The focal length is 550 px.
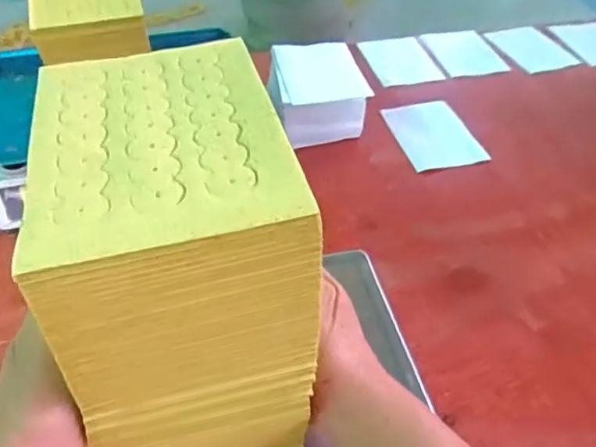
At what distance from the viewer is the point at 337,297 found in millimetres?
324

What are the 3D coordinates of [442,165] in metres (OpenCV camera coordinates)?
(0.197, -0.079, 0.745)

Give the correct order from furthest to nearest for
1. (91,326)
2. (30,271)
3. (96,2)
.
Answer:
(96,2)
(91,326)
(30,271)

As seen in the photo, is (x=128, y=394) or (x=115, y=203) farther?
(x=128, y=394)

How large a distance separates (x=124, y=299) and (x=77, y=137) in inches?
3.58

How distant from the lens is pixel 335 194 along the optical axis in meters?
0.683

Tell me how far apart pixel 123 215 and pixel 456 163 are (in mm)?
604

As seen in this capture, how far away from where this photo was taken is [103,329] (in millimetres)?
226

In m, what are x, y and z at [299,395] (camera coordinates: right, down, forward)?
(0.001, 0.093, 0.294)

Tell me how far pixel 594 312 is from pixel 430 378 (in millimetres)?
195

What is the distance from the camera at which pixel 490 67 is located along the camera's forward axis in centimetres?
91.7

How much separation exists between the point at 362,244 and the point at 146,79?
1.246 ft

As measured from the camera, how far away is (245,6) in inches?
99.51

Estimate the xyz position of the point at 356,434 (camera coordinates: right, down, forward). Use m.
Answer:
(0.033, 0.117, 0.303)

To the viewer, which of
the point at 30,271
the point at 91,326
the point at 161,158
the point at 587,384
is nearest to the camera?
the point at 30,271

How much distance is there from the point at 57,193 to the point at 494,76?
83.0 cm

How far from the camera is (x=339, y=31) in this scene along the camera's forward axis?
2.576 meters

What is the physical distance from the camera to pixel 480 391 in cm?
51.5

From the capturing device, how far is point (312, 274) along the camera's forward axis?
239 millimetres

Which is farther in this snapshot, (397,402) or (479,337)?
(479,337)

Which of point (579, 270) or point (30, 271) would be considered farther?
point (579, 270)

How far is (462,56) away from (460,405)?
0.654 meters

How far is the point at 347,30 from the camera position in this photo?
2.561 metres
